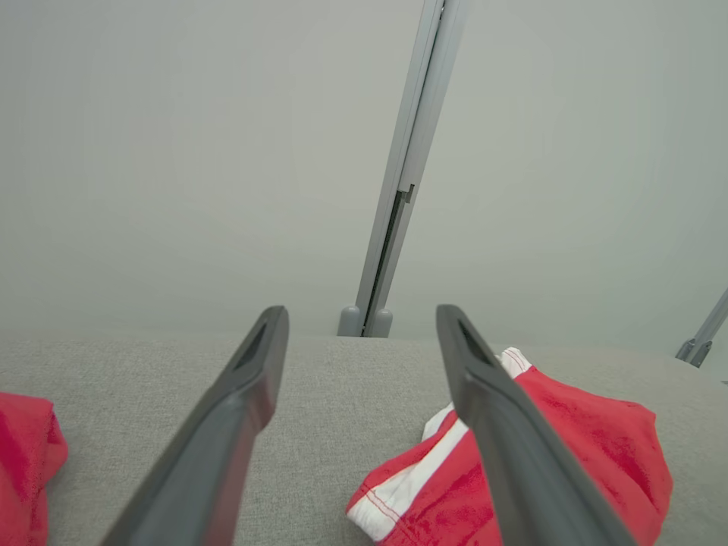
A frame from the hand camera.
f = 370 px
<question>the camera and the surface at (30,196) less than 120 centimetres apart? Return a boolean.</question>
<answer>true</answer>
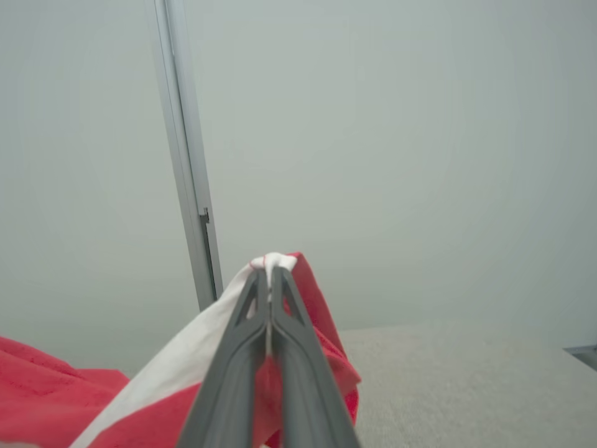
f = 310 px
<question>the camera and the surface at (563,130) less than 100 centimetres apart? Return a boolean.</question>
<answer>true</answer>
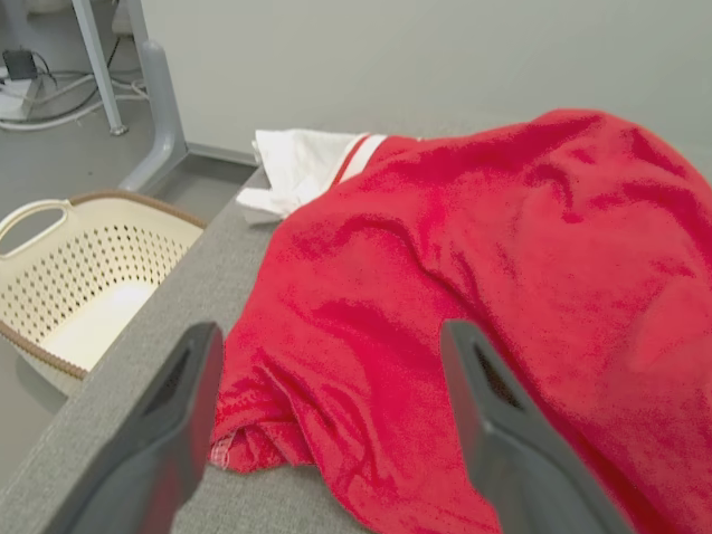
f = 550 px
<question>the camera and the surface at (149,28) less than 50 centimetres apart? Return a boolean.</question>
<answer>false</answer>
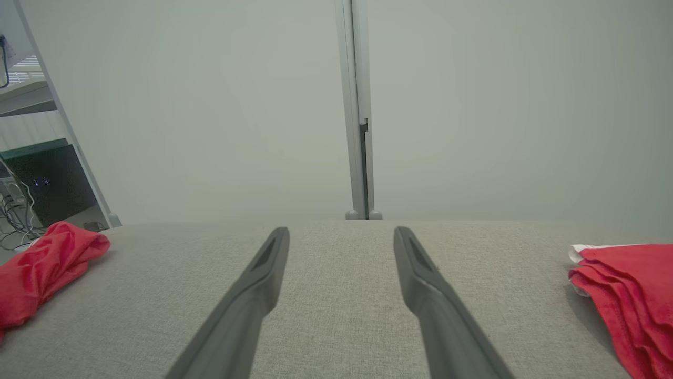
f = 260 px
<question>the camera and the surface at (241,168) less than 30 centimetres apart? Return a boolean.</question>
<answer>false</answer>
